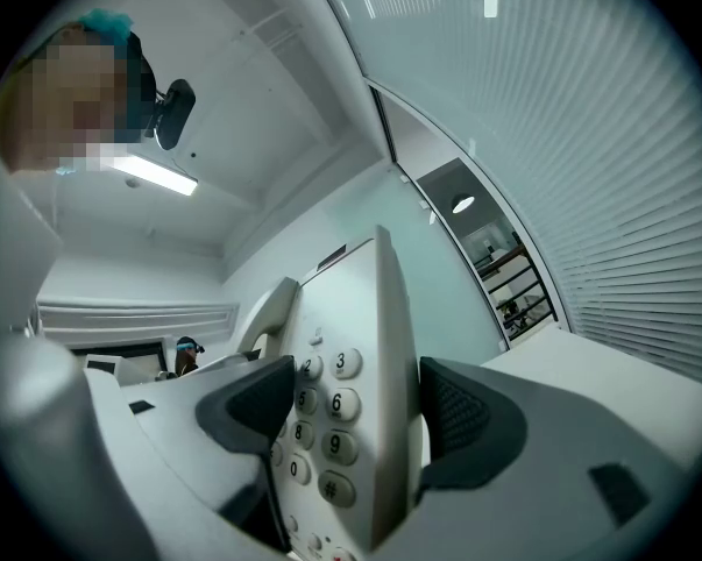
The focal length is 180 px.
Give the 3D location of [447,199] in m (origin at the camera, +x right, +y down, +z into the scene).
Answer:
(1.836, -1.531, 2.884)

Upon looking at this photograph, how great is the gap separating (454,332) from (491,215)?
4.739 m

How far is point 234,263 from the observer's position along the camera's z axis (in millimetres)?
2496

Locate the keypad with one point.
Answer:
[323,428]

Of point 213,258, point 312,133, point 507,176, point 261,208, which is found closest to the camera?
point 507,176

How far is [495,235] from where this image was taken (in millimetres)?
4856

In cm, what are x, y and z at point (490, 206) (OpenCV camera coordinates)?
(355.7, -185.9, 352.8)

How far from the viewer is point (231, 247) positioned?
101.58 inches

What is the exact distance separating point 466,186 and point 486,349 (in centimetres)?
304.9

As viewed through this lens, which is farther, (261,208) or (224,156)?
(261,208)

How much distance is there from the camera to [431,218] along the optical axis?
1.379 metres

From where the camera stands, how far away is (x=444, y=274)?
4.347 feet

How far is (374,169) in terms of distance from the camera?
1.601 m

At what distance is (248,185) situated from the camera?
208.0cm

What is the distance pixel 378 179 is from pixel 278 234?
134.6 centimetres

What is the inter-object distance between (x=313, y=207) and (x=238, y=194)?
3.832ft

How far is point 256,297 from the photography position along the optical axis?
2.168 meters

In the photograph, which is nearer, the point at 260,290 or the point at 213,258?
the point at 260,290
